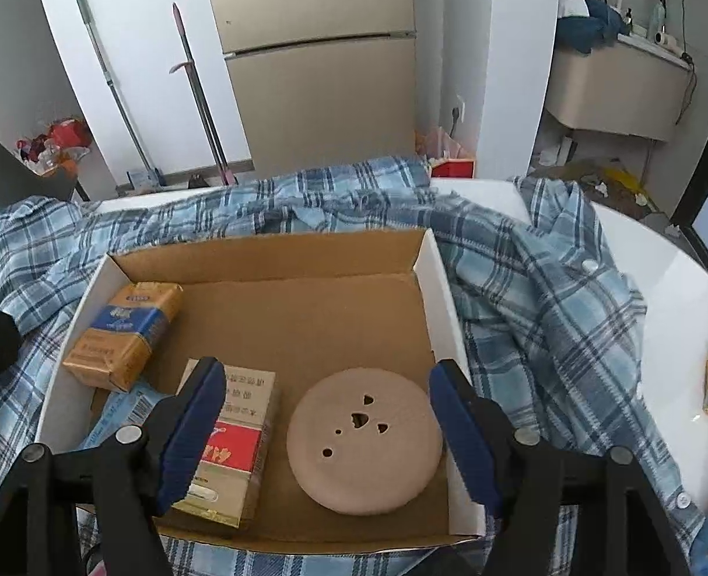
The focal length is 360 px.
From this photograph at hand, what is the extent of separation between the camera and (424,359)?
0.214 meters

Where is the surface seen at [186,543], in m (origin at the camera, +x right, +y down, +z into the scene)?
(-0.089, 0.144, 0.146)

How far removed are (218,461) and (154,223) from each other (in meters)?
0.236

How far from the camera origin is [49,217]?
0.302m

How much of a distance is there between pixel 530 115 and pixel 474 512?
1.283m

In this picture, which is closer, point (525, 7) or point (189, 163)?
point (525, 7)

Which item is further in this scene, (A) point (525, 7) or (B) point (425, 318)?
(A) point (525, 7)

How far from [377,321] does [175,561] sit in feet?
0.644

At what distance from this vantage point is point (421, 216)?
0.865 ft

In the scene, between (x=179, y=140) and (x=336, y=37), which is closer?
(x=336, y=37)

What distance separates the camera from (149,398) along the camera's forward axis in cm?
17.6

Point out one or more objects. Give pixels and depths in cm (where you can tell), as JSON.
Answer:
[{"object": "red-and-gold pack", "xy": [238, 457], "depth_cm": 15.7}, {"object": "blue-and-gold pack", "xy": [125, 336], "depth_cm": 18.6}, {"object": "open cardboard box", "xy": [434, 289], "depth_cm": 21.3}, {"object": "white round table", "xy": [676, 289]}, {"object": "blue plaid shirt", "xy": [529, 289], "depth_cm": 20.8}]

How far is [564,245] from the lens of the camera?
23.2cm

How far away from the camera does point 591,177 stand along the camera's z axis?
4.987 ft

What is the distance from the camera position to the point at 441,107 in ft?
4.686

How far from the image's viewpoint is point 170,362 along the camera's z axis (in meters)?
0.215

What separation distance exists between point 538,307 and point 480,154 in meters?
1.154

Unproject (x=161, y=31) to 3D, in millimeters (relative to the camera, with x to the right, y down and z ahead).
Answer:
(-754, -1029, 1011)
